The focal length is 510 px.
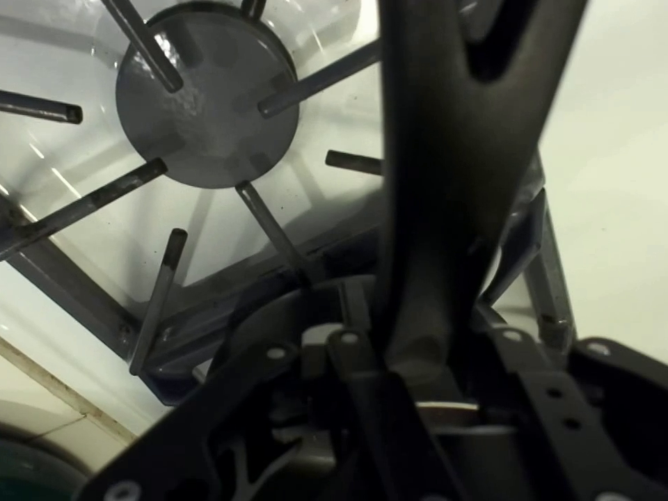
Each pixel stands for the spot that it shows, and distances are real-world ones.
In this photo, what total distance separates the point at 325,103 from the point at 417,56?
181mm

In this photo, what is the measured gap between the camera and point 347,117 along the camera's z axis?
10.37 inches

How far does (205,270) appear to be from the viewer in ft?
1.02

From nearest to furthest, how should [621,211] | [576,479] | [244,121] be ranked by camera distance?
[576,479] → [244,121] → [621,211]

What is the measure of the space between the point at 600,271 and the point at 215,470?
0.30 metres

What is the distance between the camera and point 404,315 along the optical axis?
0.416ft

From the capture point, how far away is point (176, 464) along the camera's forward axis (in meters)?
0.09

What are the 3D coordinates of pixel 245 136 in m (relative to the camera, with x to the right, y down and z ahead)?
(-0.041, -0.052, 0.233)

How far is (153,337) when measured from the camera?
0.896 feet

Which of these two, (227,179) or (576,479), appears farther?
(227,179)

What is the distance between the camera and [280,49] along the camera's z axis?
0.720 ft

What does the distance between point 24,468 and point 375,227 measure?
0.26 m

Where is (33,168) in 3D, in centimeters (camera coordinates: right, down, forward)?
(-14.9, -4.1, 24.7)

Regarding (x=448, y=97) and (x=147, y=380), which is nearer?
(x=448, y=97)

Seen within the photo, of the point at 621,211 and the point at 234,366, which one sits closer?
the point at 234,366

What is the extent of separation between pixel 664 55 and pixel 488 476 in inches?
9.28

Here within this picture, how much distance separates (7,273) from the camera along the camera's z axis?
25.7 cm

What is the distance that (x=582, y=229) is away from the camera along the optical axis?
0.30 meters

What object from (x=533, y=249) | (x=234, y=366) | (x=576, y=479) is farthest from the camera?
(x=533, y=249)

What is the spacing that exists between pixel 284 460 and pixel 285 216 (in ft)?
0.63

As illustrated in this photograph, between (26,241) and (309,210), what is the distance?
0.14 meters

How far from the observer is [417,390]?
0.14 metres

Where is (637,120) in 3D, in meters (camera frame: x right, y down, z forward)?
(0.150, -0.064, 0.260)
